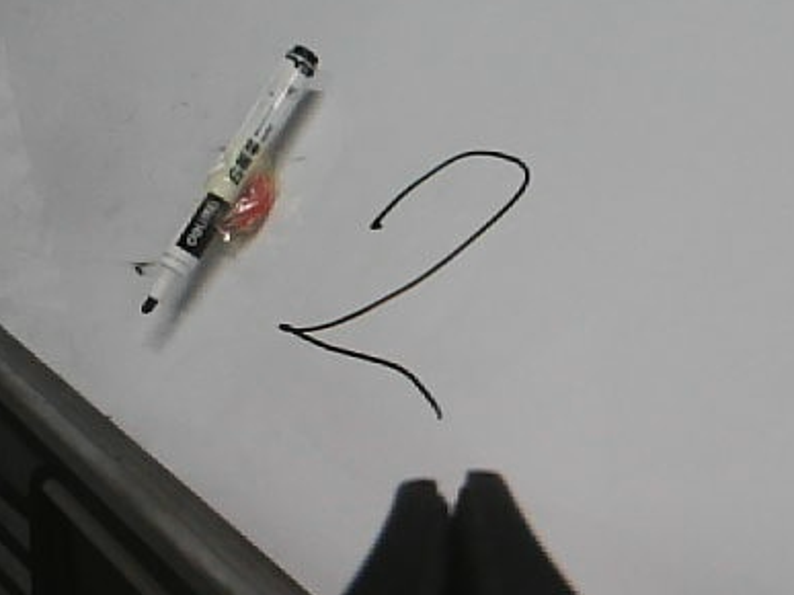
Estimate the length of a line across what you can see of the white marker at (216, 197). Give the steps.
Actual span: about 13.9 cm
Opposite edges: (145, 313), (308, 49)
Apparent span = sqrt((308 - 145)^2 + (313 - 49)^2) = 310 px
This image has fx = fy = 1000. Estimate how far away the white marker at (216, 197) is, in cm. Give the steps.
Depth = focal length * actual span / apparent span = 1000 * 13.9 / 310 = 44.8 cm
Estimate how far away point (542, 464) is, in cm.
33.5
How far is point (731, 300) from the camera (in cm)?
32.8
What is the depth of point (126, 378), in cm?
45.6
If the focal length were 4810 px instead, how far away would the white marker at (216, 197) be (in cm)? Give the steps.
Depth = focal length * actual span / apparent span = 4810 * 13.9 / 310 = 215.7 cm
